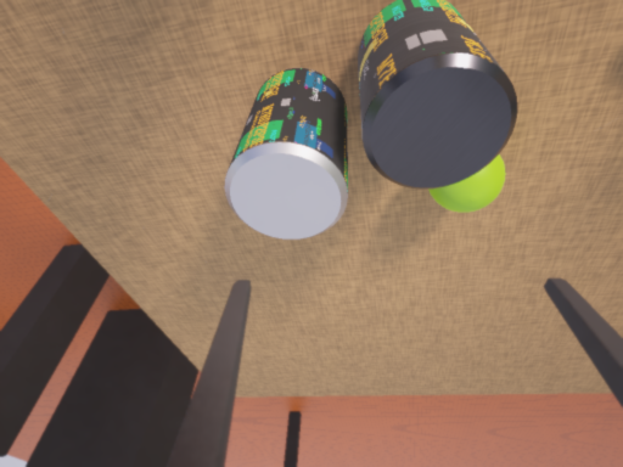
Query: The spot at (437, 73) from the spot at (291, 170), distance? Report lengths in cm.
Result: 8.6
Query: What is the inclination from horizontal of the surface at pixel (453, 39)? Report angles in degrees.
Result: 90
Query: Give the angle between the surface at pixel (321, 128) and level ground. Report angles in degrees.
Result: 90
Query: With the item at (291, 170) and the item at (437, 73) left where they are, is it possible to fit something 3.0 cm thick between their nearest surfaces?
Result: no
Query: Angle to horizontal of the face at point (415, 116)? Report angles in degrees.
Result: 0
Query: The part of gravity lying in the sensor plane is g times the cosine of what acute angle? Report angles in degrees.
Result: 45
